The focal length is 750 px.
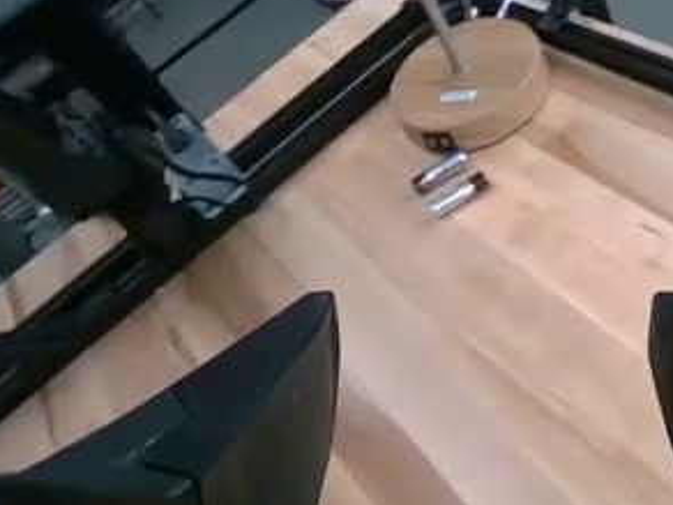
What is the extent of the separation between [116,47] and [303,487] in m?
1.042

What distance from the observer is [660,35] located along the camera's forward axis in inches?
71.50

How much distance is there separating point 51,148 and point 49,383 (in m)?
0.233

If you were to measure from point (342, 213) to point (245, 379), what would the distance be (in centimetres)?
57.2

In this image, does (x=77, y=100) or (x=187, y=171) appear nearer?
(x=187, y=171)

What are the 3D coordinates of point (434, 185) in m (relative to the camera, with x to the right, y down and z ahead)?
(0.081, -0.055, 0.604)

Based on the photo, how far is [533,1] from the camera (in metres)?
0.674

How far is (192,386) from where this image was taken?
8.0 cm

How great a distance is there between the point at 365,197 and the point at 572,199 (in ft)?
0.611

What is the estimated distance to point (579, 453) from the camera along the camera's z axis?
425 mm

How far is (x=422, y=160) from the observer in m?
0.642

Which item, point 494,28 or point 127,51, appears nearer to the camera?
point 494,28

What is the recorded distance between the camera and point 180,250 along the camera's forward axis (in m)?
0.706

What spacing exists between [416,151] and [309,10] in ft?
7.487

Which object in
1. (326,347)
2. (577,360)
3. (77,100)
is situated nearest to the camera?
(326,347)

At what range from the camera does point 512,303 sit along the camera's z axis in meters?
0.508

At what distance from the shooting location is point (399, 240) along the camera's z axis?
59.7 centimetres

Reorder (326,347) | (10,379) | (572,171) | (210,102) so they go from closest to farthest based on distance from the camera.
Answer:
(326,347) → (572,171) → (10,379) → (210,102)

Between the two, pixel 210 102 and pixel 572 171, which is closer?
pixel 572 171

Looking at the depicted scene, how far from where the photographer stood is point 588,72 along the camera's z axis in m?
0.607

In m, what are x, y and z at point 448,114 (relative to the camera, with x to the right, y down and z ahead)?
(0.094, -0.115, 0.612)

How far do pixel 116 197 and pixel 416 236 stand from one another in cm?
25.4

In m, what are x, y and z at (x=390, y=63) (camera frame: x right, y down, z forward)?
(0.054, -0.187, 0.731)
